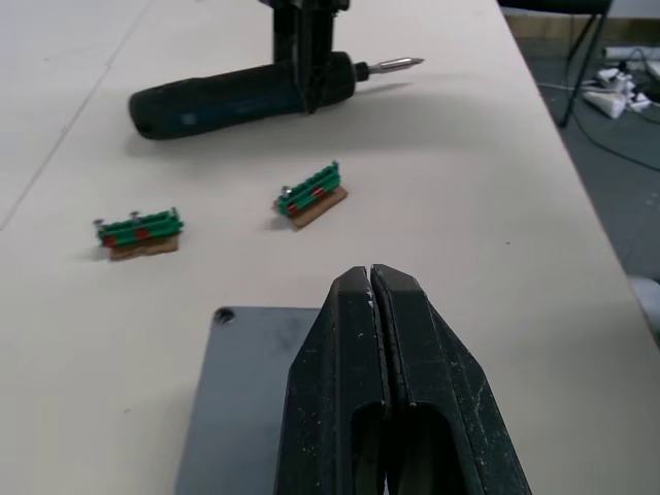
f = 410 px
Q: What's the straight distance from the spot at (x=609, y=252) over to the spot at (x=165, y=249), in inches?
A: Roughly 10.6 inches
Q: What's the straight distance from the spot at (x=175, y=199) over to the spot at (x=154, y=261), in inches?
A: Roughly 2.1 inches
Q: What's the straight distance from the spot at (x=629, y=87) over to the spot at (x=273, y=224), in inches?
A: Roughly 64.6 inches
